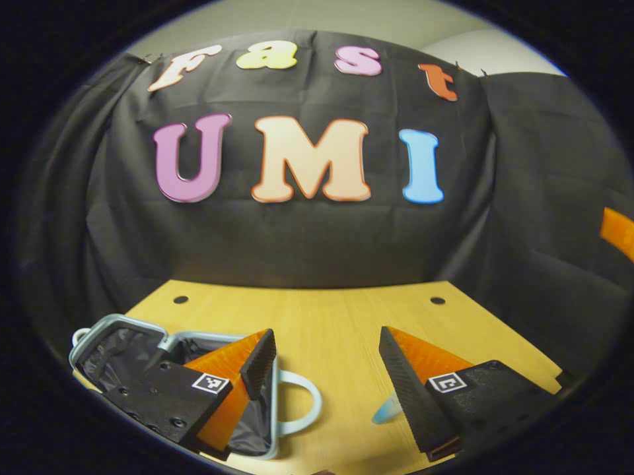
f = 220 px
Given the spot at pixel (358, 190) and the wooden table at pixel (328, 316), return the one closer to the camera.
The wooden table at pixel (328, 316)

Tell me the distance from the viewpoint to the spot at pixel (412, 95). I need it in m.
~0.544 metres

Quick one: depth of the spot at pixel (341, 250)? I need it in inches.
~27.1 inches

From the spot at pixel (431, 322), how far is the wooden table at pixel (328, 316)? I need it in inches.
~11.5 inches

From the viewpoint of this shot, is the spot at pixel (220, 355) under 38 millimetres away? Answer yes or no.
No

